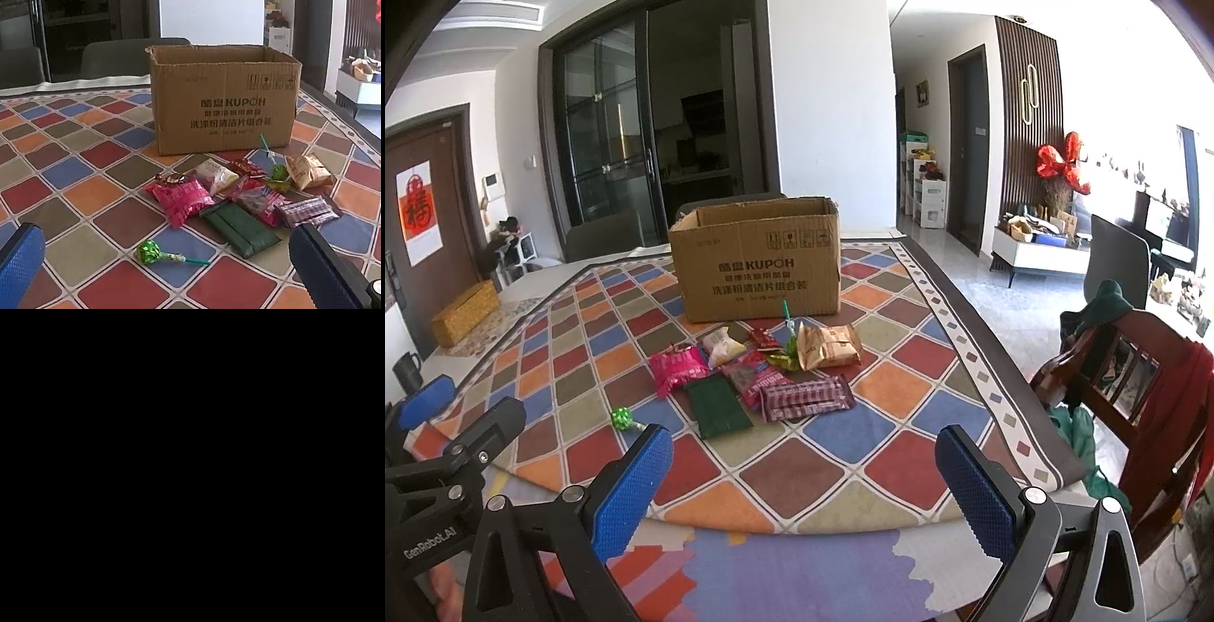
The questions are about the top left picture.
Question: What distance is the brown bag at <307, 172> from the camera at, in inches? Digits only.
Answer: 15

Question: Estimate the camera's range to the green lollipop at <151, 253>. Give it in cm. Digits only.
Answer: 28

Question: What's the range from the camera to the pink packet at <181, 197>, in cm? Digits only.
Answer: 34

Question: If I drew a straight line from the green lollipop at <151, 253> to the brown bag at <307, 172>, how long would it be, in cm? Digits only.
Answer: 23

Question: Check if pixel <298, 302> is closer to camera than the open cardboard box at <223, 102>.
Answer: Yes

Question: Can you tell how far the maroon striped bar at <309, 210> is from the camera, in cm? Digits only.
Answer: 34

